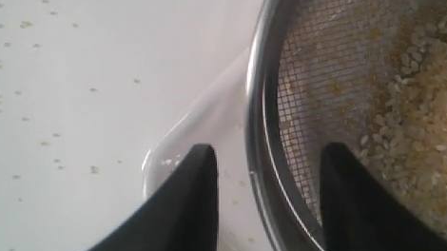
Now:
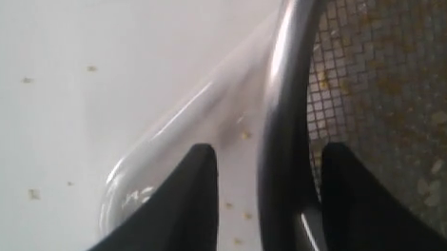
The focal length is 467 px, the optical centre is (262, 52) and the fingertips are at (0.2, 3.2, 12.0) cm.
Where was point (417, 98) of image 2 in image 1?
[352, 96]
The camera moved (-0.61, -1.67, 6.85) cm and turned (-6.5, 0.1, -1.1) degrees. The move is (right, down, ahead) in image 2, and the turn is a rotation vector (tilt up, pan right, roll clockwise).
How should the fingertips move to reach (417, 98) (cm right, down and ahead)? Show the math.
Same point in image 1: (352, 96)
Lens distortion: small
With the camera's turn undone = (352, 96) rotated by (6.5, -0.1, 1.1) degrees = (350, 45)
Parallax in x = 350 − 417 = -67 px
Pixels from centre = 350 − 262 = 88 px
Depth = (focal length × move right − pixels from centre × move ahead) / parallax = (467 × (-0.61) − 88 × 6.85) / (-67) = (-284.87 − 602.8) / (-67) = -887.67 / (-67) = 13.2 cm
Right of the camera = (x − centre x) × depth / focal length = (417 − 262) × 13.2 / 467 = 4.4 cm
Down from the camera = (y − centre y) × depth / focal length = (98 − 52) × 13.2 / 467 = 1.3 cm
From the fingertips = (right, down, depth) − fingertips = (4.4, 1.3, 13.2) − (0.2, 3.2, 12.0) = (4.2, -1.9, 1.2) cm
Between the fingers? no
